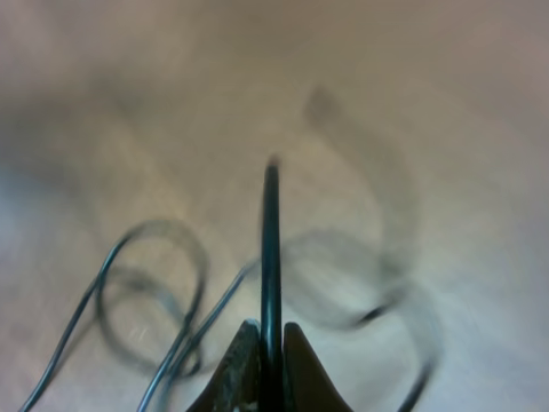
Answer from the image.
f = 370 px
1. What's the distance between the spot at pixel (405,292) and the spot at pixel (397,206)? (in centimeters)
Approximately 6.6 centimeters.
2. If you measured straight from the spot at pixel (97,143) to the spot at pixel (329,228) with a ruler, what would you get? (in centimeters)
Approximately 25.1 centimeters.
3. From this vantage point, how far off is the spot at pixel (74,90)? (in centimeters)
Approximately 41.7 centimeters.
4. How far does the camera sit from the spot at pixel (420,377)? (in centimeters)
Approximately 23.6 centimeters.
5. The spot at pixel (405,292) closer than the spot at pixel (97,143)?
Yes.
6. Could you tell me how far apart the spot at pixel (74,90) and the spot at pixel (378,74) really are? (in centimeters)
Approximately 32.9 centimeters.
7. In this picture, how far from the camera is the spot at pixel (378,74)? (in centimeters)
Approximately 34.4 centimeters.
